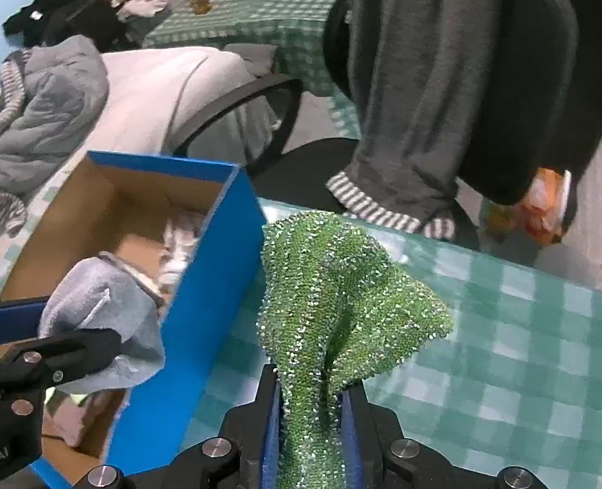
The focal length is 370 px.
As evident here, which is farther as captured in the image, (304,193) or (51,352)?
(304,193)

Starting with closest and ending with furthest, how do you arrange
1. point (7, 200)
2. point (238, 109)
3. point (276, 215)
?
point (276, 215) → point (7, 200) → point (238, 109)

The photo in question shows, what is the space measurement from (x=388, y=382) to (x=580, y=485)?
211mm

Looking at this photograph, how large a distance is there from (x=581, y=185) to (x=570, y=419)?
96.1 centimetres

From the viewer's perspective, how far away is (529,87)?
38.0 centimetres

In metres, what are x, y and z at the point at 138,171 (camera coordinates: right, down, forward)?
(-0.174, -0.082, 0.372)

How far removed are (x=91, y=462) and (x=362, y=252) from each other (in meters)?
0.349

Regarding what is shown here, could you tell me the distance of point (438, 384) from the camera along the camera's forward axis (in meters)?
0.287

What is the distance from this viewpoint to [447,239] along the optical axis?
56.2 cm

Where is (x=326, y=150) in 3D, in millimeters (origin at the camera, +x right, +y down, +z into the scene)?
(52, -196, 758)

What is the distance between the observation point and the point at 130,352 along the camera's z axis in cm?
14.6

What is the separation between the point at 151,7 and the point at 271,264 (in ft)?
6.986

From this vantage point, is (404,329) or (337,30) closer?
(404,329)

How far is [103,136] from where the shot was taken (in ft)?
3.348

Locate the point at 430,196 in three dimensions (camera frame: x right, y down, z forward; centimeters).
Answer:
(21.5, -8.4, 60.0)

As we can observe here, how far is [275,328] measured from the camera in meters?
0.114

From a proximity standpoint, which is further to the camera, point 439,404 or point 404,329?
point 439,404

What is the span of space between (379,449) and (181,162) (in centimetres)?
30.8

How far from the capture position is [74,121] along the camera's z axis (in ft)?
3.230

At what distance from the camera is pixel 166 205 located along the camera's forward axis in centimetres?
42.2

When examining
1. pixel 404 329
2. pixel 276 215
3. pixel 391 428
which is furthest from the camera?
pixel 276 215

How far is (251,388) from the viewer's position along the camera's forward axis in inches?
12.41

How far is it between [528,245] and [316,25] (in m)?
1.287
